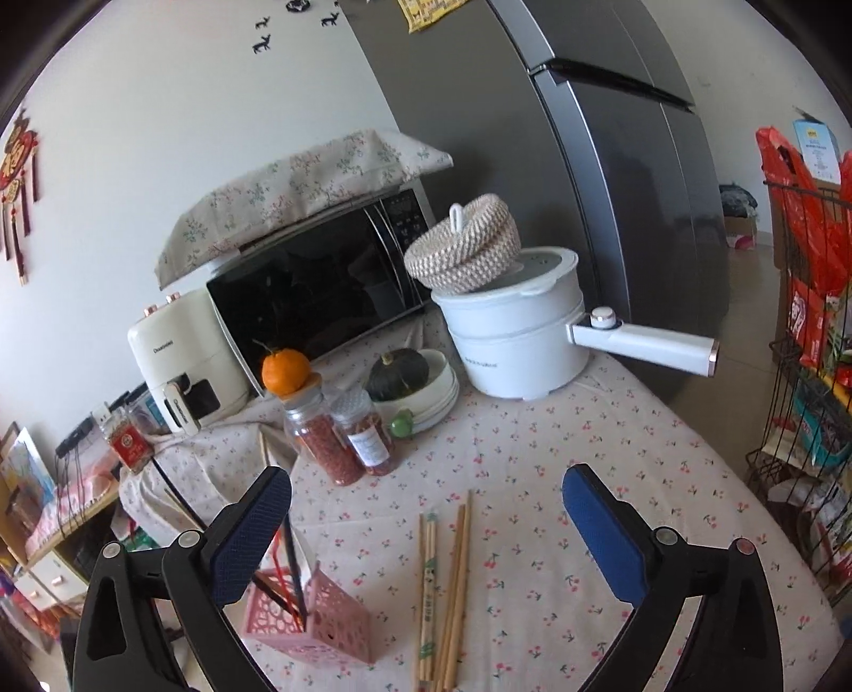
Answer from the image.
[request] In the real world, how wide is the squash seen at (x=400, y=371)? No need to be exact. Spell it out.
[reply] ten centimetres
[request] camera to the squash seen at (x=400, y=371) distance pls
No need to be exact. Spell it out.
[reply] fifty centimetres
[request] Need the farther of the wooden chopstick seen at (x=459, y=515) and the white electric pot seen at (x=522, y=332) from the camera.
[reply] the white electric pot
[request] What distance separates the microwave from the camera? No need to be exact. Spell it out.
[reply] fifty-seven centimetres
